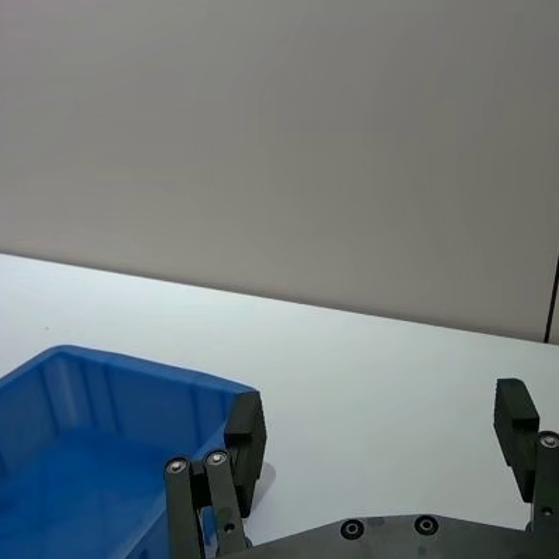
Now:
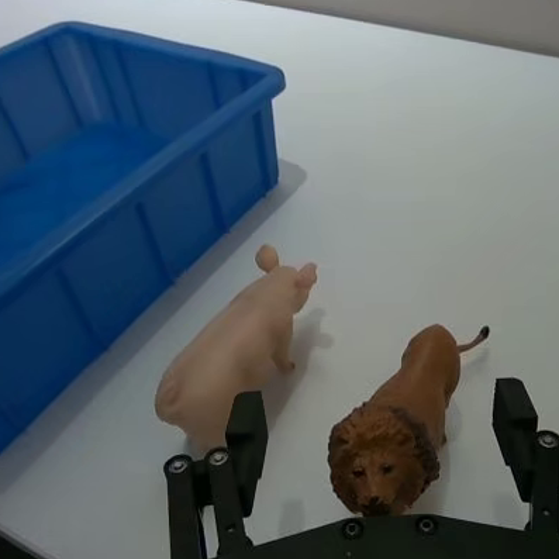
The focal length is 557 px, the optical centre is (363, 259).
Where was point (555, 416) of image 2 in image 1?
out of view
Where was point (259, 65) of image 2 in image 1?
[239, 387]
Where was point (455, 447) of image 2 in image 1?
out of view
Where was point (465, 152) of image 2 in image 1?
[412, 436]
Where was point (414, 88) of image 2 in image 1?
[360, 370]
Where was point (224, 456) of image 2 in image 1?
on the gripper
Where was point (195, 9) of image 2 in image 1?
[157, 295]
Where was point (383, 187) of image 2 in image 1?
[346, 480]
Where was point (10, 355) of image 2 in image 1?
out of view
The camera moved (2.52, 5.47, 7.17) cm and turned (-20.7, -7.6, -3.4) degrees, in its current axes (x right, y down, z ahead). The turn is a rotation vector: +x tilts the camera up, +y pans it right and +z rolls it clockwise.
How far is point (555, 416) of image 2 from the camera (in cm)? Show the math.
Match in image 1: out of view, so can't triangulate
Estimated depth ≈ 23.8 cm
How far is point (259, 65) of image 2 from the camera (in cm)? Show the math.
Match in image 1: (239, 387)
Lens distortion: small
Corrected for the turn = (239, 387) rotated by (20.7, 7.6, 3.4) degrees = (316, 177)
Shift in y = 177 − 65 = 112 px
Pixels from centre = 177 − 259 = -82 px
Depth = (focal length × move down − pixels from centre × move ahead) ÷ shift = (557 × 5.47 − (-82) × 7.17) ÷ 112 = (3046.79 − (-587.94)) ÷ 112 = 3634.73 ÷ 112 = 32.5 cm
